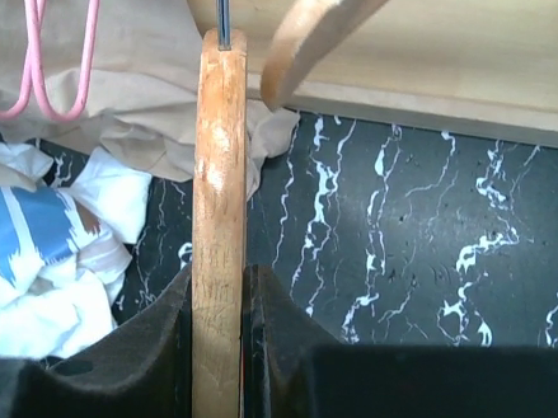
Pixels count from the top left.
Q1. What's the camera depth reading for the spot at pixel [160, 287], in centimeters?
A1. The spot at pixel [160, 287] sits about 55 cm away.

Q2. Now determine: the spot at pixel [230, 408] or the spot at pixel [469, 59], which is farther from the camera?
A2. The spot at pixel [469, 59] lies farther out.

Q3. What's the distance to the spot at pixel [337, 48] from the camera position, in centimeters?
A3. Approximately 53 cm.

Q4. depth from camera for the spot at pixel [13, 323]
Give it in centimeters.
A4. Somewhere near 53 cm.

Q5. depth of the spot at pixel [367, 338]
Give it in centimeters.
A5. 50 cm, roughly.

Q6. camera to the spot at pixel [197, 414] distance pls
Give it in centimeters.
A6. Maybe 10 cm.

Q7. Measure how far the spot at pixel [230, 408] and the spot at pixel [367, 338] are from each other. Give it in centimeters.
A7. roughly 43 cm

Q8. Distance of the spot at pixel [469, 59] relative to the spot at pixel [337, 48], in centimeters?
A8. About 13 cm, straight-line.

